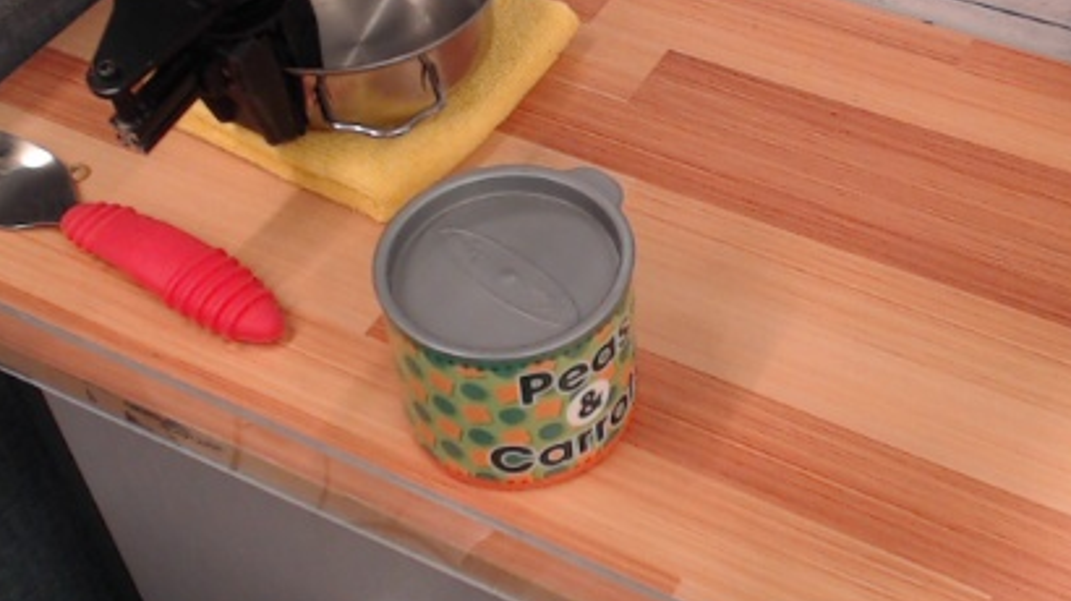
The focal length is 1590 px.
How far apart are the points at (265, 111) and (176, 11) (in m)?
0.05
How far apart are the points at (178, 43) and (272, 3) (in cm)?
3.0
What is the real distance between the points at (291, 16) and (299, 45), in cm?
1.2
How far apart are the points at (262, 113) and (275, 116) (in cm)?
0.8
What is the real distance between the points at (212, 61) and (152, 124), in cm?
2.4
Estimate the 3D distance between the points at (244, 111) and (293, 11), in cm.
3.3
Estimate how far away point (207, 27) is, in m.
0.45
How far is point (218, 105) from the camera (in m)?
0.49
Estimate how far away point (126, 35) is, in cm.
43.1
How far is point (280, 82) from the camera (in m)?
0.50
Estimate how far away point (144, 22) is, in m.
0.43
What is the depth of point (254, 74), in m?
0.46
